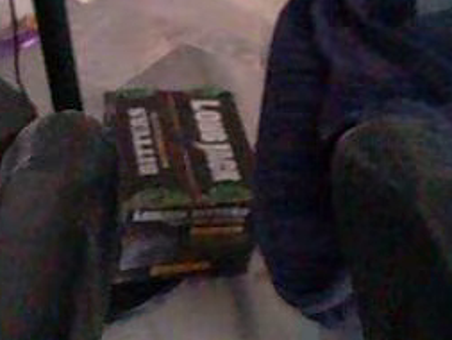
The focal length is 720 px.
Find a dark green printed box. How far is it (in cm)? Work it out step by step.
Pixel: (177, 176)
Endpoints: (173, 91), (188, 275)
Size in pixels = sqrt((188 - 173)**2 + (275 - 91)**2) = 185 px
True size ~ 27.7 cm
Distance from the camera = focal length * true size / size in pixels = 720 * 27.7 / 185 = 107.8 cm
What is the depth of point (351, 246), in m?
0.096
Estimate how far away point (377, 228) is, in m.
0.084
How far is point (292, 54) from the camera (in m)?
0.361
